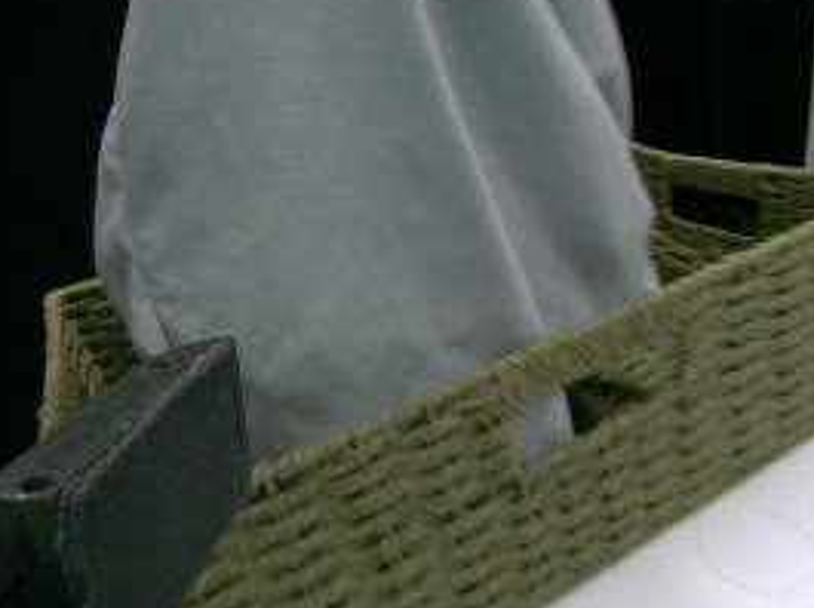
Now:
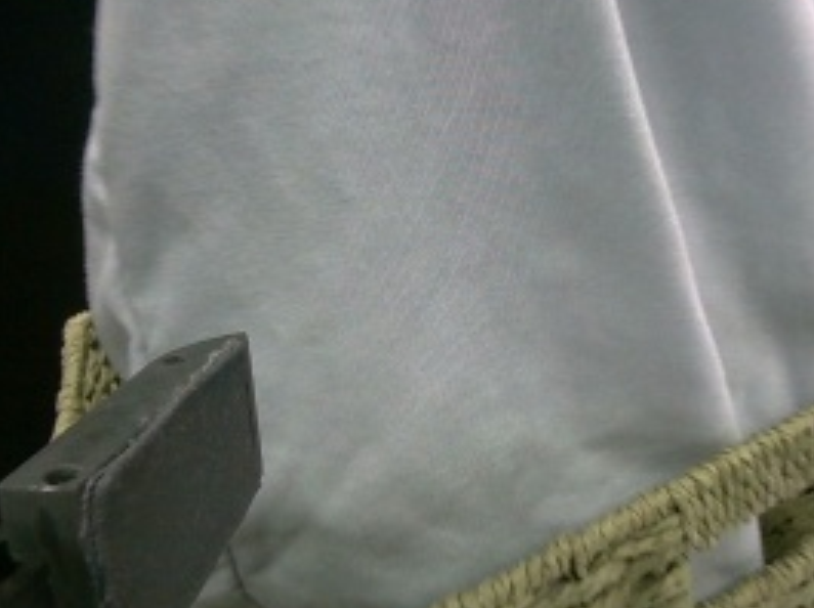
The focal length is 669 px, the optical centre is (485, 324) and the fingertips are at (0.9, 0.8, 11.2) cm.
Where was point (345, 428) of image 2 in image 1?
[274, 318]
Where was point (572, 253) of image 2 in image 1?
[424, 207]
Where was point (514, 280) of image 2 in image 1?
[387, 224]
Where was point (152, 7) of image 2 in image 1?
[159, 51]
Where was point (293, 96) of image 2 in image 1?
[243, 104]
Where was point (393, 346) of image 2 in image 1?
[307, 264]
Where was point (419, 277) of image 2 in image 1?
[324, 219]
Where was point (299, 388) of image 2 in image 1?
[244, 290]
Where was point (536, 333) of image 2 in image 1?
[403, 260]
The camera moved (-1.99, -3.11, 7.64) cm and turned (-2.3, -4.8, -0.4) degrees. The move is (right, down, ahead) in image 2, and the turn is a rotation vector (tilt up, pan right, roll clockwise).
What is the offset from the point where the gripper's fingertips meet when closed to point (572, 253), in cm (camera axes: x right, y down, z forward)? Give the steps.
Same point in image 1: (424, 207)
Lens distortion: small
Without the rotation = (424, 207) rotated by (2.3, 4.8, 0.4) degrees = (481, 179)
Disparity in x = 481 - 572 = -91 px
Pixels from centre = 481 - 485 = -4 px
Depth = (focal length · move right - pixels from centre · move ahead) / disparity = (669 · (-1.99) - (-4) · 7.64) / (-91) = (-1331.31 - (-30.56)) / (-91) = -1300.75 / (-91) = 14.3 cm
Right of the camera = (x - centre x) · depth / focal length = (572 - 485) · 14.3 / 669 = 1.9 cm
Down from the camera = (y - centre y) · depth / focal length = (253 - 324) · 14.3 / 669 = -1.5 cm
Offset = (right, down, depth) - fingertips = (1.9, -1.5, 14.3) - (0.9, 0.8, 11.2) = (1.0, -2.3, 3.1) cm
Between the fingers? no
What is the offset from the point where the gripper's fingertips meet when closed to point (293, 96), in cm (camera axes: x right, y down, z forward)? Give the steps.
Same point in image 1: (243, 104)
Lens distortion: small, but the shift is too small to rely on once the turn is undone
Depth ≈ 13.2 cm
Right of the camera = (x - centre x) · depth / focal length = (293 - 485) · 13.2 / 669 = -3.8 cm
Down from the camera = (y - centre y) · depth / focal length = (96 - 324) · 13.2 / 669 = -4.5 cm
Offset = (right, down, depth) - fingertips = (-3.8, -4.5, 13.2) - (0.9, 0.8, 11.2) = (-4.7, -5.3, 2.0) cm
Between the fingers? no
